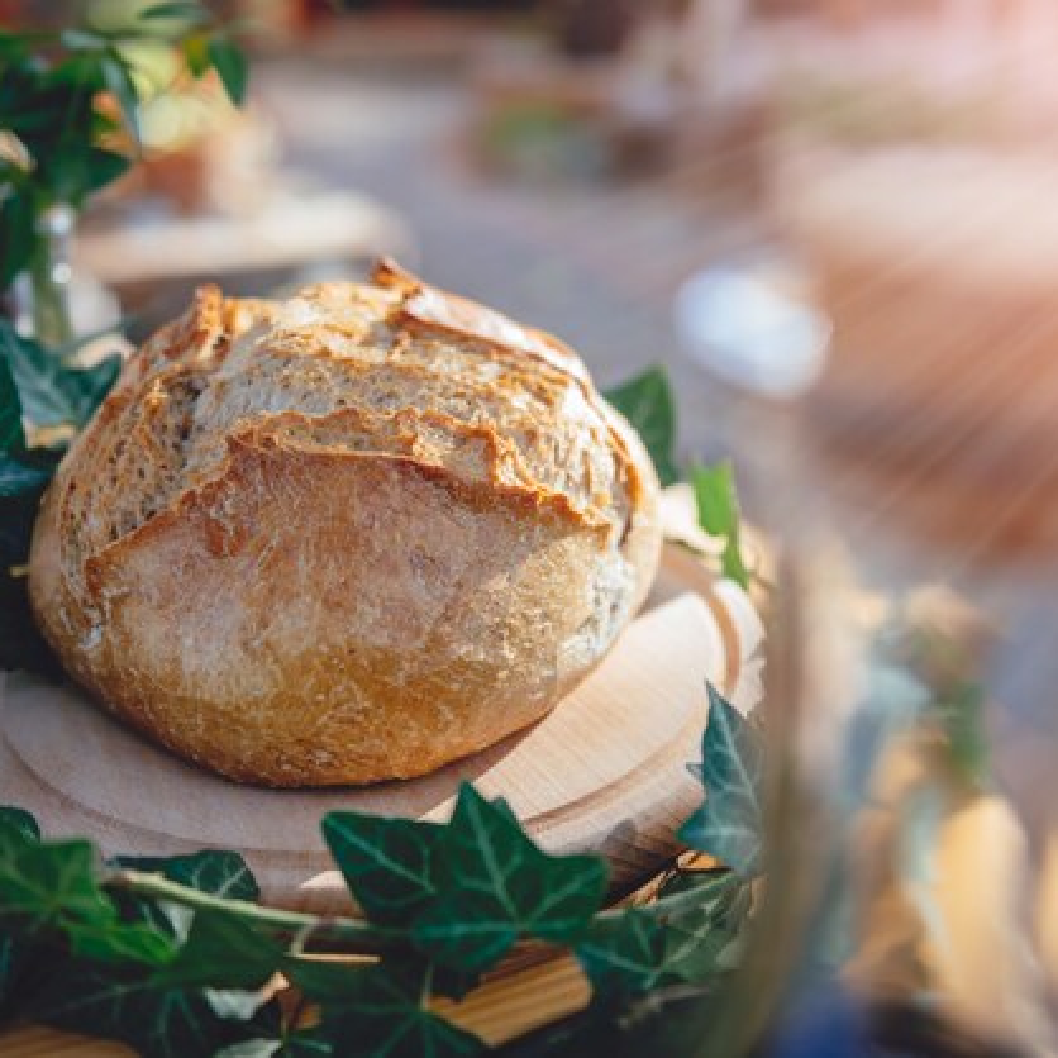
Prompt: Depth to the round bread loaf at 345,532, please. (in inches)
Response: 23.0 in.

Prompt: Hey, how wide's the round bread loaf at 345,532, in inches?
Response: 7.9 in.

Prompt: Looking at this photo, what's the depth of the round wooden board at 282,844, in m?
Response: 0.573 m.

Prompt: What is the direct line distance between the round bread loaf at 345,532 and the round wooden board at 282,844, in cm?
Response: 9.7 cm.

